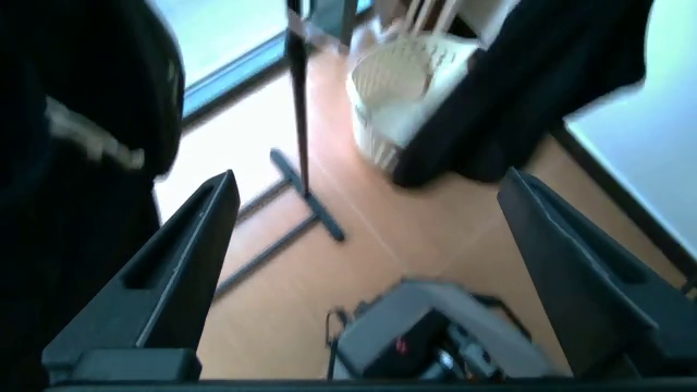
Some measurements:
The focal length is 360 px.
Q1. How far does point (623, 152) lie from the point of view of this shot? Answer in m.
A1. It's roughly 1.232 metres from the lens.

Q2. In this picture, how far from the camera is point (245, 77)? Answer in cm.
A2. 129.6 centimetres.

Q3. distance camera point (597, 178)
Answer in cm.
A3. The depth is 135.8 centimetres.

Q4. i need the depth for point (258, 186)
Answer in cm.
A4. Depth: 125.1 centimetres.

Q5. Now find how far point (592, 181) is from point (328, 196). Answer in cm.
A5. 104.1 centimetres

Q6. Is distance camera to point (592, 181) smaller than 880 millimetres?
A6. Nope.

